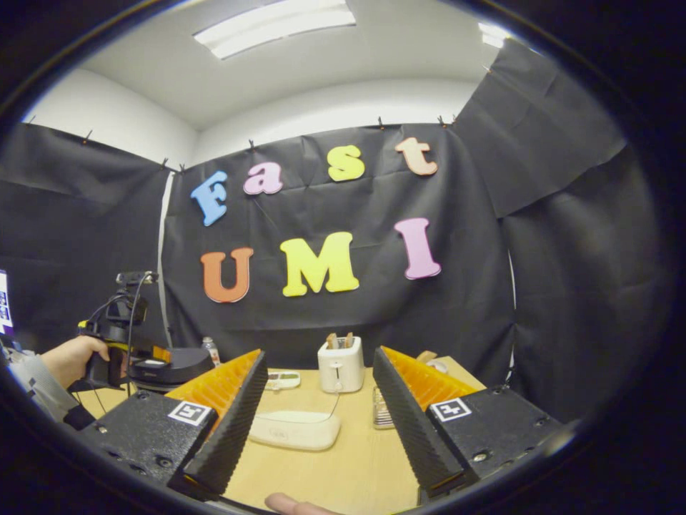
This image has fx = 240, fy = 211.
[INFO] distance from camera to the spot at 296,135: 55.1 inches
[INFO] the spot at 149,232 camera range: 38.0 inches
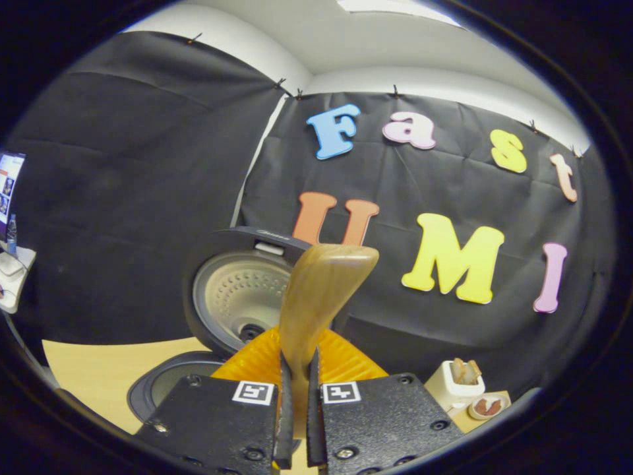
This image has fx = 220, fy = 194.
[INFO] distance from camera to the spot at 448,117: 28.8 inches
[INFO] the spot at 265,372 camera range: 3.1 inches
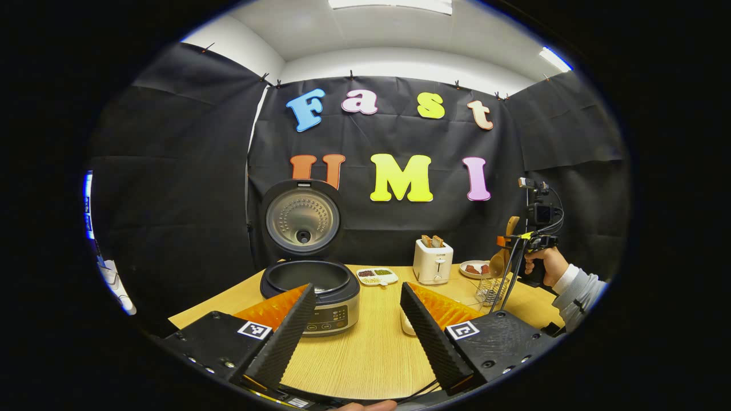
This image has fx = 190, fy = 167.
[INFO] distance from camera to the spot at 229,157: 31.3 inches
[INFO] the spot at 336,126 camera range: 37.5 inches
